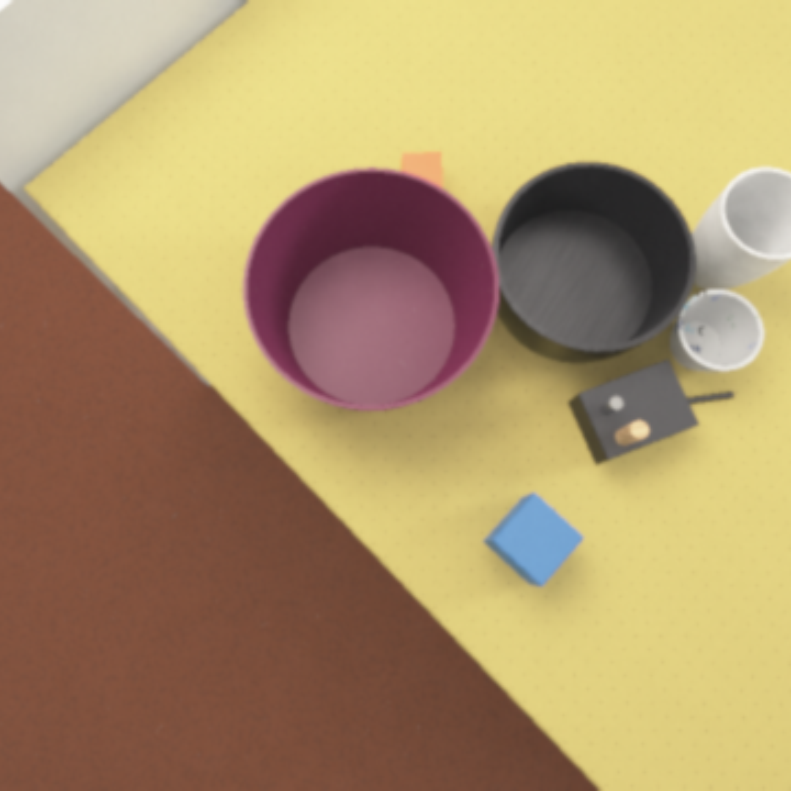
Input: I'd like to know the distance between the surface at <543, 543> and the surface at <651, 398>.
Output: Around 14 cm.
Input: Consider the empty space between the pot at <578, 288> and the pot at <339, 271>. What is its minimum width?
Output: Around 1 cm.
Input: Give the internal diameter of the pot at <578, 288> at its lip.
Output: Around 14 cm.
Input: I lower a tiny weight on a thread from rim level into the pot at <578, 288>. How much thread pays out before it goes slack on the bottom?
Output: Around 6 cm.
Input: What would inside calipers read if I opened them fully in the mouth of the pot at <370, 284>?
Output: Around 17 cm.
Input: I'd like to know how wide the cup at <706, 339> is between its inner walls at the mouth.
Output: Around 6 cm.
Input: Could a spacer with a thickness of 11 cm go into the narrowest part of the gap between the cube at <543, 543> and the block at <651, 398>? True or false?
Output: False.
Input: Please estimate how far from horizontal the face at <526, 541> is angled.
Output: Around 0 deg.
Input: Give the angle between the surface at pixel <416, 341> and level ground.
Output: Around 0 deg.
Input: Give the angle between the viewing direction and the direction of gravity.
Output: Around 12 deg.
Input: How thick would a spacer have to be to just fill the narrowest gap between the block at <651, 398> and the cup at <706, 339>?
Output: Around 1 cm.
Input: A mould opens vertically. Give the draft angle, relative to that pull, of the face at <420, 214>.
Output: Around 11 deg.
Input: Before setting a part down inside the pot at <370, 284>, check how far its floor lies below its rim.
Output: Around 9 cm.
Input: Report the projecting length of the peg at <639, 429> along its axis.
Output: Around 3 cm.
